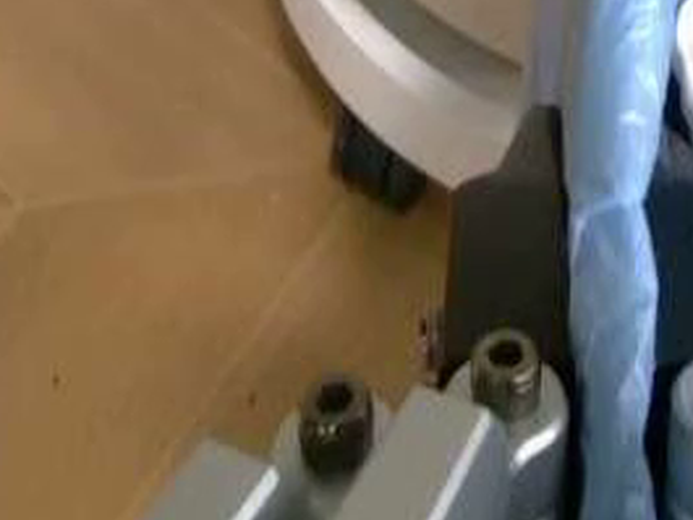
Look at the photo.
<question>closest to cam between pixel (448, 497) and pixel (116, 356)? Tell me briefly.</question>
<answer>Pretty sure it's pixel (448, 497).</answer>
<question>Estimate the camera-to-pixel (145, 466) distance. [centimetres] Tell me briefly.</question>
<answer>It's roughly 45 cm from the lens.</answer>
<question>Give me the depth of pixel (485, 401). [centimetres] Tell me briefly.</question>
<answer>About 9 cm from the camera.</answer>
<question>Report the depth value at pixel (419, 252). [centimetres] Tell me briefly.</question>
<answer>Approximately 48 cm.</answer>
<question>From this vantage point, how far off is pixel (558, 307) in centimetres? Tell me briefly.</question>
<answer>I'd say 10 cm.</answer>
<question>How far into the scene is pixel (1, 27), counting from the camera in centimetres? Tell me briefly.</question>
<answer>I'd say 56 cm.</answer>
